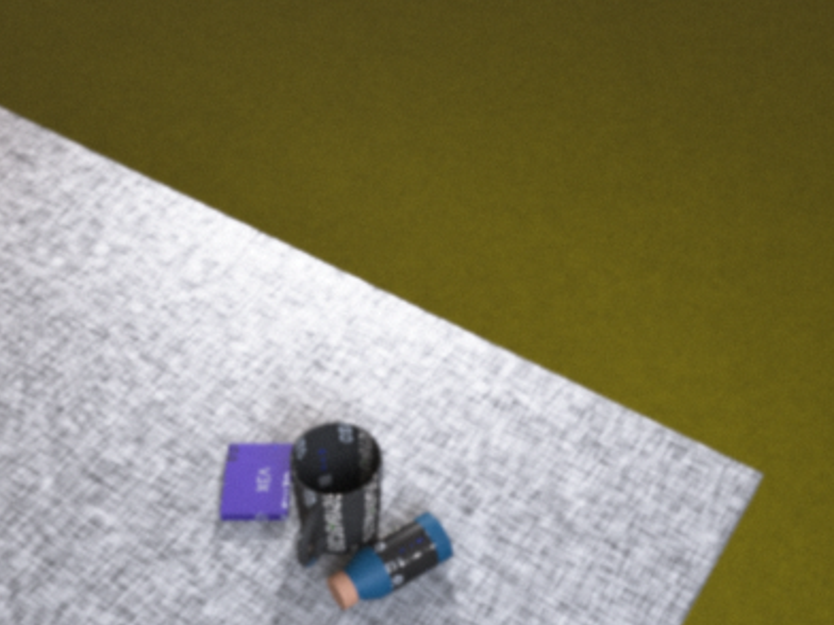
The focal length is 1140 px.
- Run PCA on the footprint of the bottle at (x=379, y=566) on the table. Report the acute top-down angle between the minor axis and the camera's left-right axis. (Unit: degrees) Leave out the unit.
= 55
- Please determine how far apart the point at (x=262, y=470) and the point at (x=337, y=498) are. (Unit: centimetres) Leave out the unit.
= 14.0
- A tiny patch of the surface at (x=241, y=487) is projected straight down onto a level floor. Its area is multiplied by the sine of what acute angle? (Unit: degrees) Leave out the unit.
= 90
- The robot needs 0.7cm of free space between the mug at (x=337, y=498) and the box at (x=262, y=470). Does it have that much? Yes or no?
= Yes.
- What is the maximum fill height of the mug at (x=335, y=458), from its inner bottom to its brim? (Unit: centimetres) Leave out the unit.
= 9.4
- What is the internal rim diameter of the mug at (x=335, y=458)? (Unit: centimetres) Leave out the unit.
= 7.5
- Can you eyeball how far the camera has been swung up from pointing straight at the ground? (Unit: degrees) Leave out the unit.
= 43
